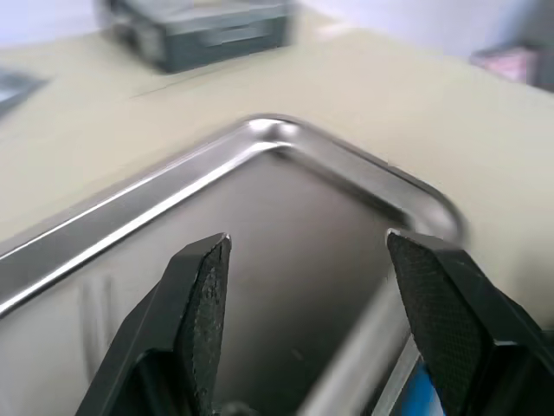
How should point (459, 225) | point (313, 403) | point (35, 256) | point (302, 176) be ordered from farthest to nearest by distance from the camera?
point (302, 176) > point (459, 225) > point (35, 256) > point (313, 403)

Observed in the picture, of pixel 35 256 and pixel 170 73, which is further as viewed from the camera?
pixel 170 73

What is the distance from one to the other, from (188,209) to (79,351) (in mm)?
118

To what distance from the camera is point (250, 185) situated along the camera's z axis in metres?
0.29

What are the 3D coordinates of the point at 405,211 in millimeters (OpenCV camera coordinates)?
(103, 3, 276)

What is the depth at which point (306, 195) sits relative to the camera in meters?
0.29

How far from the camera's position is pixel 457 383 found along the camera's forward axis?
65 millimetres

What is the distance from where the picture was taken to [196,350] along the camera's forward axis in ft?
0.21

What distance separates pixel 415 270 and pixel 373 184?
0.21 metres

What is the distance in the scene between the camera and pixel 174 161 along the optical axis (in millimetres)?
263

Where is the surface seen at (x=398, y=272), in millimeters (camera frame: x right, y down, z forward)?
(34, 18, 96)

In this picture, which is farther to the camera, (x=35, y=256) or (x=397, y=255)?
(x=35, y=256)

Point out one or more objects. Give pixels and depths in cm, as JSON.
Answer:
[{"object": "grey box", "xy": [199, 35], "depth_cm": 40.8}, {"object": "metal tray", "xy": [260, 138], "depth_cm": 31.7}]

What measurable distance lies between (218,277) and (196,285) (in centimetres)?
1.7

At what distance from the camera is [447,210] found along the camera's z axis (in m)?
0.26

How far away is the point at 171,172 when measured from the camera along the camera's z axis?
0.854 ft

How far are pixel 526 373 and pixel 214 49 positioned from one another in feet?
1.49

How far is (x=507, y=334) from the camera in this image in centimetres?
5.7
